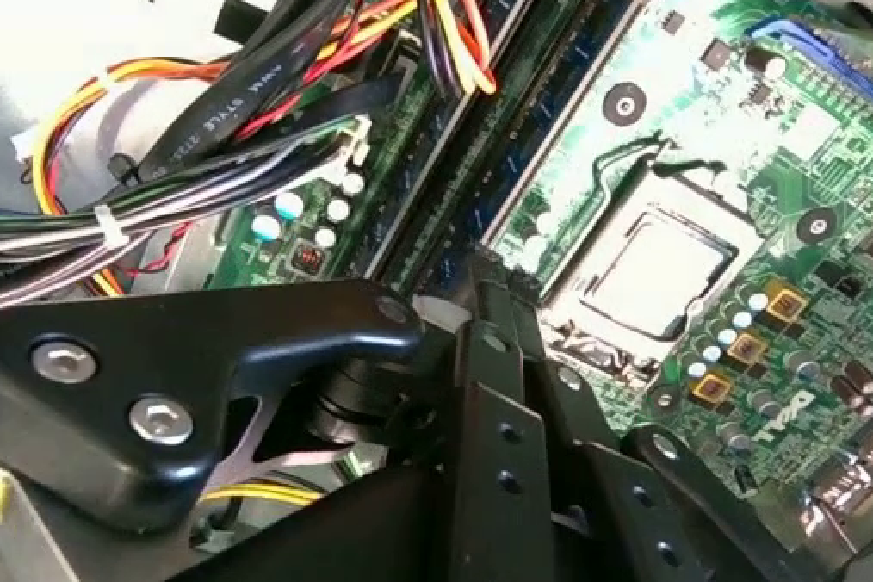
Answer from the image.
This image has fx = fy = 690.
| the processor socket width (real) | 5.5 cm |
| the processor socket depth value | 20.3 cm |
